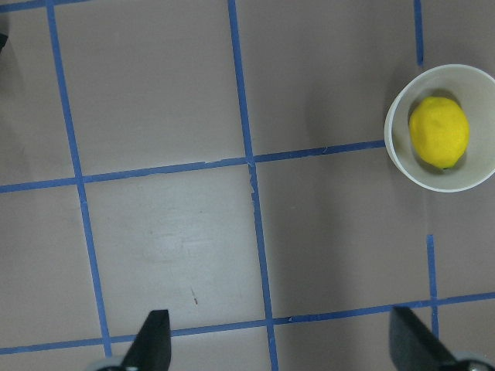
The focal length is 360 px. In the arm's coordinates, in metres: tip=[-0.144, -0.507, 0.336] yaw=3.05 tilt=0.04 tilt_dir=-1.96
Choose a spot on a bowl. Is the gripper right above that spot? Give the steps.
Bowl: pixel (465, 84)
Spot straight below the gripper: (257, 208)
Offset right in the picture ~ 0.261 m
Offset up in the picture ~ 0.158 m
Picture right, in the arm's axes = (cos(yaw), sin(yaw)) = (cos(3.05), sin(3.05)) = (-0.996, 0.091)
Picture up, in the arm's axes = (-sin(yaw), cos(yaw)) = (-0.091, -0.996)
Move = offset right * picture right + offset up * picture up = 0.261 * (-0.996, 0.091) + 0.158 * (-0.091, -0.996) = (-0.274, -0.134) m
New position = tip + move = (-0.144, -0.507) + (-0.274, -0.134) = (-0.418, -0.641) m
Length of the move = sqrt((-0.274)**2 + (-0.134)**2) = 0.305 m
Lined up (within 0.02 m)? 0.305 >= 0.02, so no
